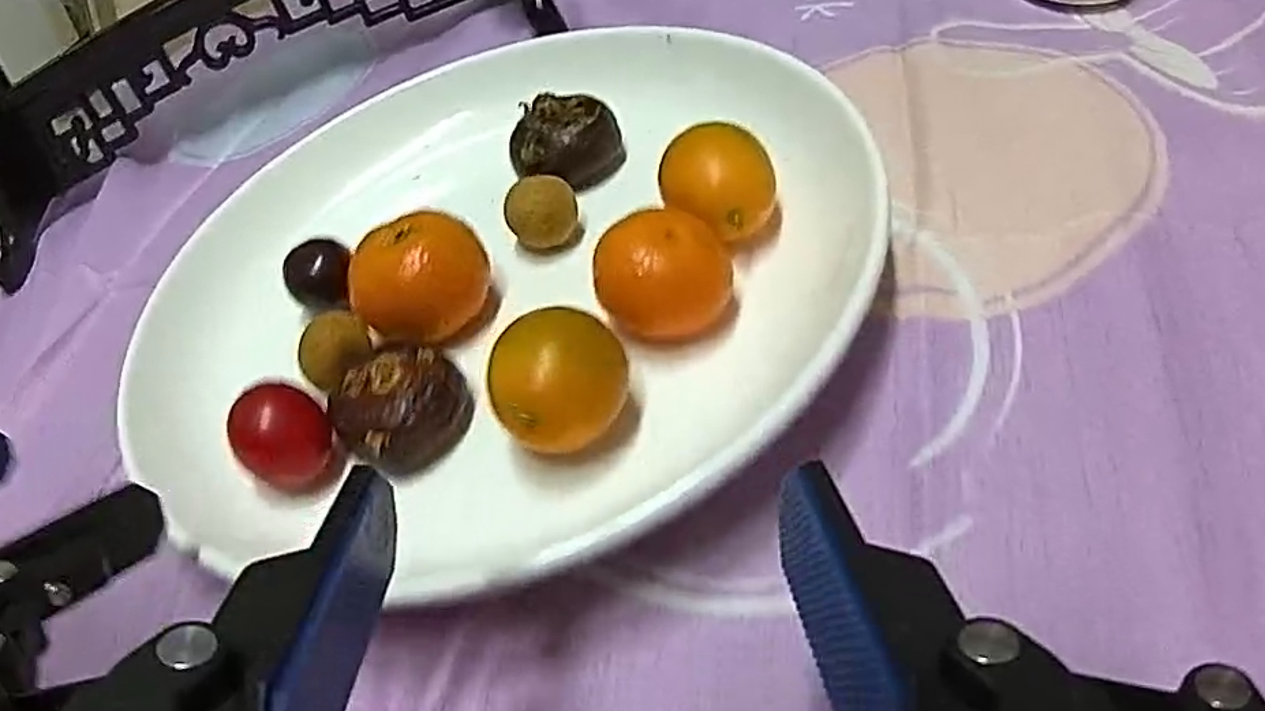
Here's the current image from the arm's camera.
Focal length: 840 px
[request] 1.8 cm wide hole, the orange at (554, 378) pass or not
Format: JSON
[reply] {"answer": false}
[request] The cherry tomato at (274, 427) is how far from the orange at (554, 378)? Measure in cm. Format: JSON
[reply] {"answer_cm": 8.5}
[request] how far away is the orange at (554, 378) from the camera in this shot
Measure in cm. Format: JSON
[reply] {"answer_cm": 19.5}
